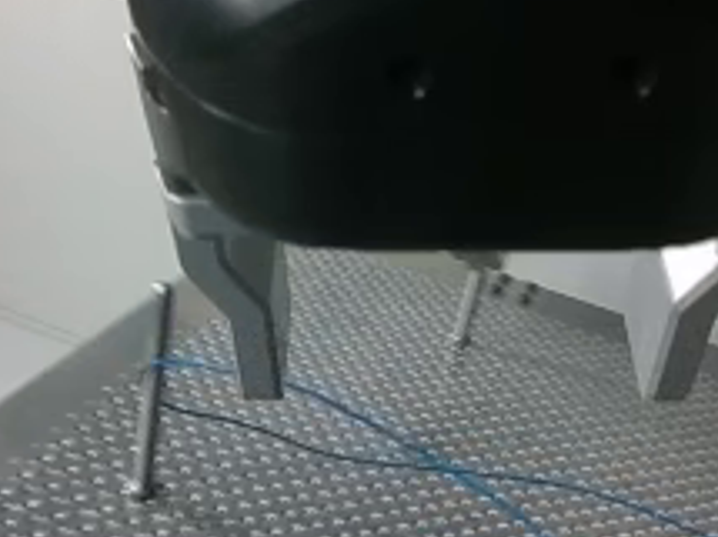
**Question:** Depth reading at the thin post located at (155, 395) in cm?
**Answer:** About 62.2 cm.

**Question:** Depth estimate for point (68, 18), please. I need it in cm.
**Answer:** About 166.5 cm.

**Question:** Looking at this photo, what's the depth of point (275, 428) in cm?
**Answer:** About 74.2 cm.

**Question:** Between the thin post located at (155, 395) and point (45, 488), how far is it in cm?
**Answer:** About 10.1 cm.

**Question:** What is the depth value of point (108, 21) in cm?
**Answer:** About 163.9 cm.

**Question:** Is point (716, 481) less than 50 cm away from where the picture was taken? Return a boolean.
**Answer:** False

